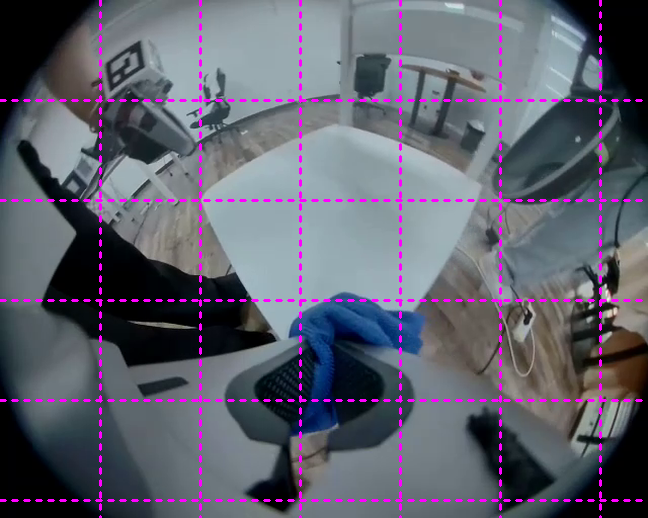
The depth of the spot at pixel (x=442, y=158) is 100 cm.
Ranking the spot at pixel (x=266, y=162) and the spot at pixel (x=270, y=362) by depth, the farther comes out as the spot at pixel (x=266, y=162).
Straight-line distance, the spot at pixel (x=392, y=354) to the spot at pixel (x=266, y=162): 36 cm.
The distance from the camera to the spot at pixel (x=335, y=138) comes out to 29 cm.
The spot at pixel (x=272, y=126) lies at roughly 160 cm from the camera.
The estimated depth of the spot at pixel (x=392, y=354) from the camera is 7 cm.
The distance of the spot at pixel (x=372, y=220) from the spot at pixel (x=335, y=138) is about 26 cm.
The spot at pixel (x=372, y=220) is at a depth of 17 cm.
